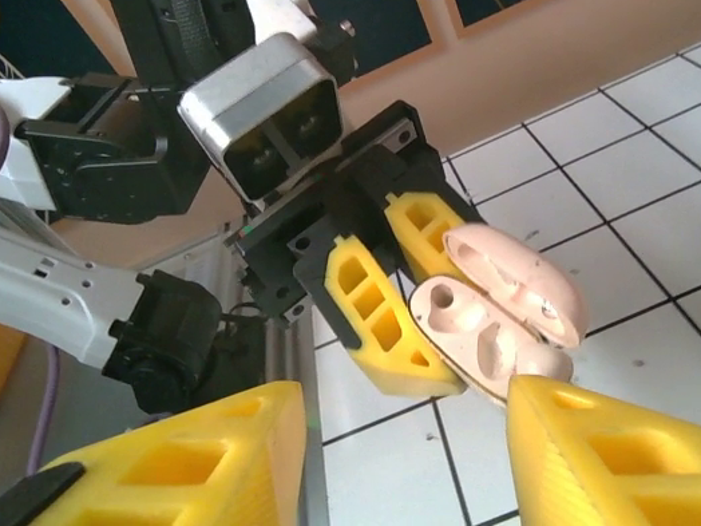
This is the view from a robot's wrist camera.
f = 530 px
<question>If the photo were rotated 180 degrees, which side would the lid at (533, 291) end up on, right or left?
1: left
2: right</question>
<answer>1</answer>
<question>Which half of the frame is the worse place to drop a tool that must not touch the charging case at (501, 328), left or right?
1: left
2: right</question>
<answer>2</answer>
